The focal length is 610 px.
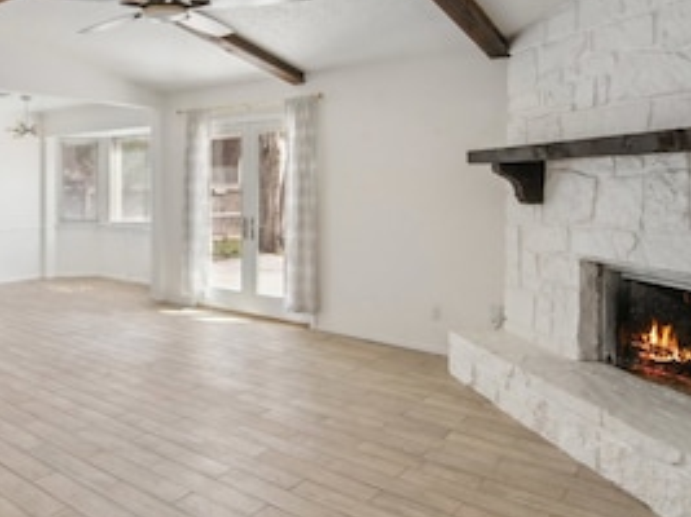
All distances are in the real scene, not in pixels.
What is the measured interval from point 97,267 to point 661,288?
706cm

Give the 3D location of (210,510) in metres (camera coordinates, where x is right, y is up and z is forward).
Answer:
(-0.62, -1.07, 2.75)

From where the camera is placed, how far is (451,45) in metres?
5.15

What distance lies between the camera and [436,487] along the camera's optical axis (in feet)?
10.5

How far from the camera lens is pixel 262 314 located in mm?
6640

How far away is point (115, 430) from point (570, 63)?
3.53 m

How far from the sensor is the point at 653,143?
3.08m

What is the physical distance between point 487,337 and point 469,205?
116 centimetres

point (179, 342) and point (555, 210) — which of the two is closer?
point (555, 210)

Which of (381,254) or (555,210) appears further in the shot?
(381,254)

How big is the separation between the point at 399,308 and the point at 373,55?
2.24 meters

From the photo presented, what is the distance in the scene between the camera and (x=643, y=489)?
3226 mm

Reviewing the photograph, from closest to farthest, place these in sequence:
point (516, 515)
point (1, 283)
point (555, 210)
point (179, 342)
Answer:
point (516, 515) → point (555, 210) → point (179, 342) → point (1, 283)

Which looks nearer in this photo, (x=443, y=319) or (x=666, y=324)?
(x=666, y=324)

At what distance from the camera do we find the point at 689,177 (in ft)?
11.2

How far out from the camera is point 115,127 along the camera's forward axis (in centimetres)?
762

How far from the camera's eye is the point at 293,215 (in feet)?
19.9

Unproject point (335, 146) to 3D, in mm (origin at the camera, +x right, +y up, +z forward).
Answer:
(-170, 1106, 5932)

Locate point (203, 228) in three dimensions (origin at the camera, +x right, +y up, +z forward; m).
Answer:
(-1.68, 0.36, 6.82)

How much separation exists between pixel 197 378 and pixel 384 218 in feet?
7.44

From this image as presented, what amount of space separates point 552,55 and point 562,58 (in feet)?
0.37

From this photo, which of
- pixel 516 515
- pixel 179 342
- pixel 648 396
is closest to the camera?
pixel 516 515

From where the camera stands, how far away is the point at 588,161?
158 inches
